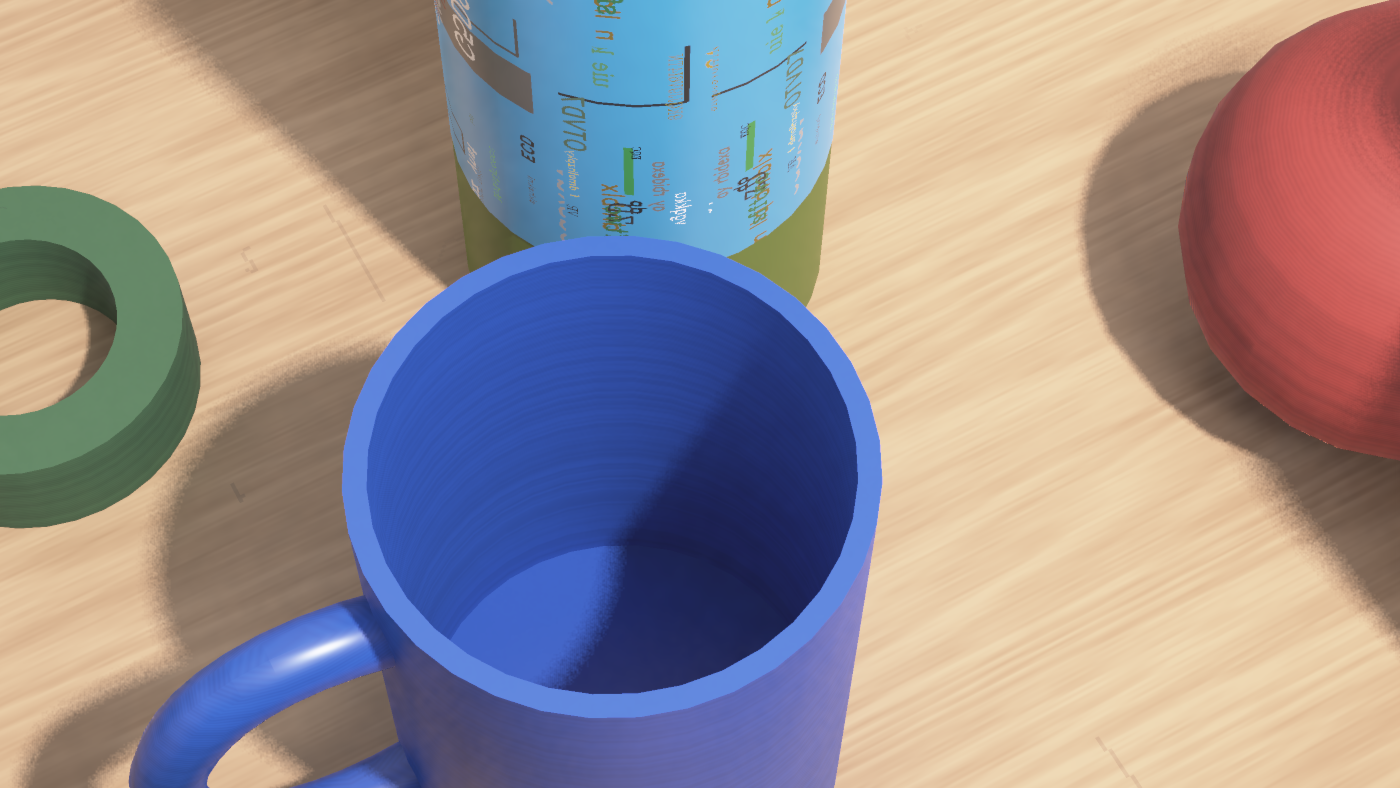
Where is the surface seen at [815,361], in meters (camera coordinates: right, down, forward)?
(0.015, -0.004, 0.340)

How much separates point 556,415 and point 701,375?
0.080 ft

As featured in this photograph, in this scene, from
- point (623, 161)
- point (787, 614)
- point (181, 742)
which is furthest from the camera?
point (787, 614)

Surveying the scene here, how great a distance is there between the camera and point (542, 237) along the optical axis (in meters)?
0.402

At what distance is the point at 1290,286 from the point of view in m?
0.393

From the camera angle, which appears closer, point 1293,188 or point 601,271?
point 601,271

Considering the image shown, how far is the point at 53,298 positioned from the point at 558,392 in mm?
114

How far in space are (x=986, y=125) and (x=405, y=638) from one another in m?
0.184

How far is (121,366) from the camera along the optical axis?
419mm

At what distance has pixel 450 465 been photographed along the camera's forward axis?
37.2 cm

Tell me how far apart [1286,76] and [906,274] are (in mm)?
77

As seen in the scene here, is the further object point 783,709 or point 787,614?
point 787,614

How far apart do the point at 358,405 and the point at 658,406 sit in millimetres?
59

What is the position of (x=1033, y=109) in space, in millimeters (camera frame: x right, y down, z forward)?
(58, -50, 467)

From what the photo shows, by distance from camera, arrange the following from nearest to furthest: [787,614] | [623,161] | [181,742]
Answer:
[181,742], [623,161], [787,614]

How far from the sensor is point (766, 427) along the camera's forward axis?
0.370m

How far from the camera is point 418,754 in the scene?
0.363m

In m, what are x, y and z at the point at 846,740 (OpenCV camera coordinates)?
(0.023, 0.053, 0.411)

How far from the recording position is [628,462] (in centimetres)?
39.6

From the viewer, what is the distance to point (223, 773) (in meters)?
0.407

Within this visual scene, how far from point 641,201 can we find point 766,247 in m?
0.031

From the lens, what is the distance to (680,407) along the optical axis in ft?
1.242
